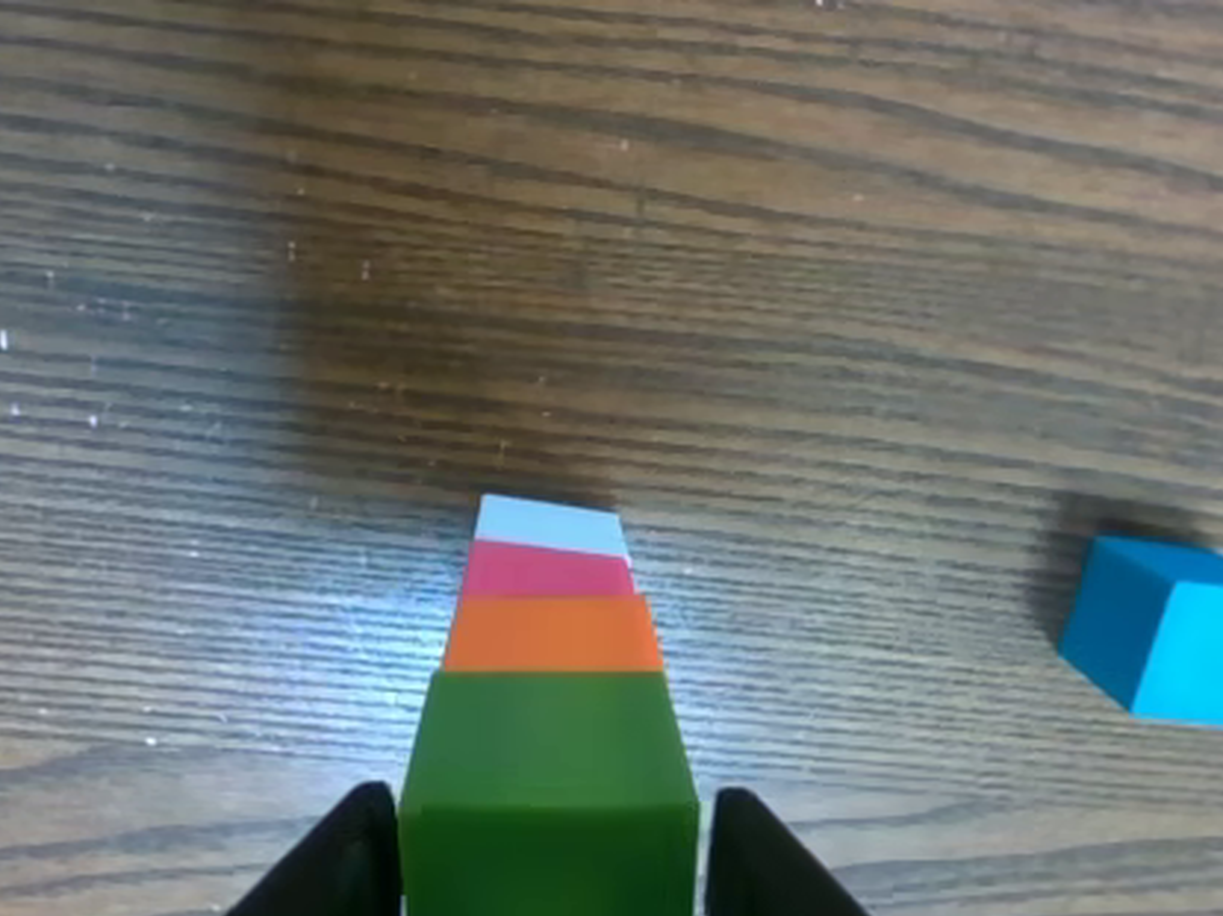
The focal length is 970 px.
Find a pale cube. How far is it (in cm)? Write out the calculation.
Position in the image: (549, 528)
Edges: (480, 516), (623, 536)
Apparent size = √((623 − 480)² + (536 − 516)²) = 144 px
Real size ≈ 2.5 cm
Depth = focal length × real size ÷ apparent size = 970 × 2.5 ÷ 144 = 16.8 cm
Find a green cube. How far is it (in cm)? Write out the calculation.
Position in the image: (540, 840)
Edges: (402, 854), (696, 854)
Apparent size = 696 − 402 = 294 px
Real size ≈ 2.6 cm
Depth = focal length × real size ÷ apparent size = 970 × 2.6 ÷ 294 = 8.6 cm
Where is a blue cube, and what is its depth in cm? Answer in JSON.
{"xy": [1186, 625], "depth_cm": 16.3}
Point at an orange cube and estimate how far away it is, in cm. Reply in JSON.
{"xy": [549, 637], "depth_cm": 11.5}
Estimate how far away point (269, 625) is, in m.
0.186
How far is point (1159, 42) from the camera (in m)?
0.160
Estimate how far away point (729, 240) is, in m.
0.167
